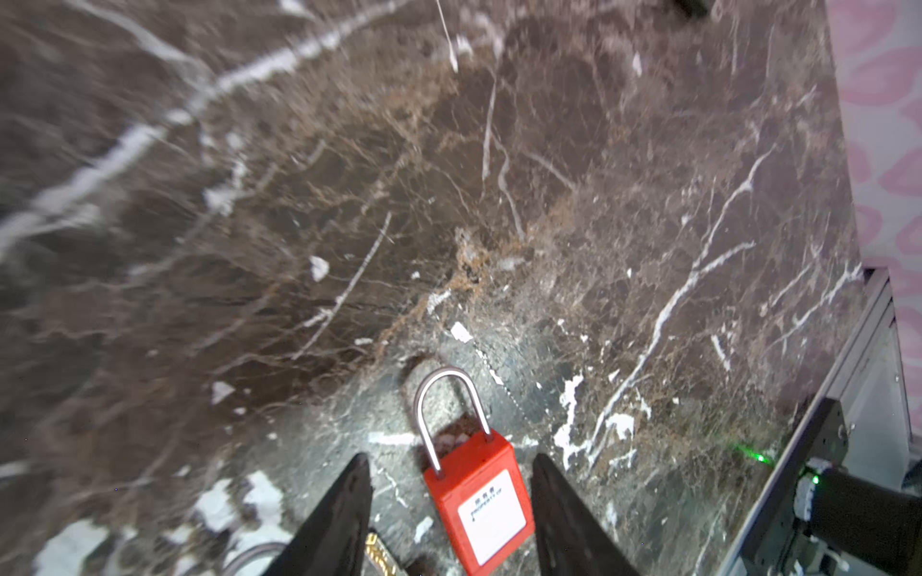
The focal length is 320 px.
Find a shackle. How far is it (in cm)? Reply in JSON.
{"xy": [449, 370], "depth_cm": 14.5}
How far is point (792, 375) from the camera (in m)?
0.310
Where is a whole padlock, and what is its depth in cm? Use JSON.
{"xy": [475, 483], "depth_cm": 13.6}
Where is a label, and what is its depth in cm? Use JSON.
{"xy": [491, 514], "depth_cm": 14.1}
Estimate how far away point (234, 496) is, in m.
0.117
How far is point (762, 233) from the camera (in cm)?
27.3
